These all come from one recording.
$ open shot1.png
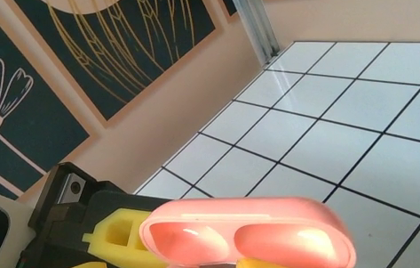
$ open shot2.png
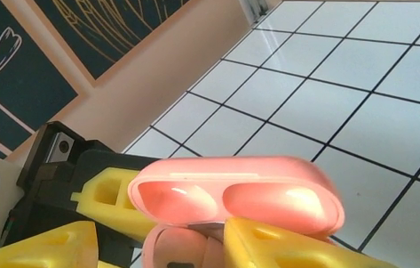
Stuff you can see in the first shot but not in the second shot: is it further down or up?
up
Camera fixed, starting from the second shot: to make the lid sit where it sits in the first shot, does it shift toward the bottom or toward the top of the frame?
toward the bottom
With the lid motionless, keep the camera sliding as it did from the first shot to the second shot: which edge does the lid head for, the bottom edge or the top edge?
the top edge
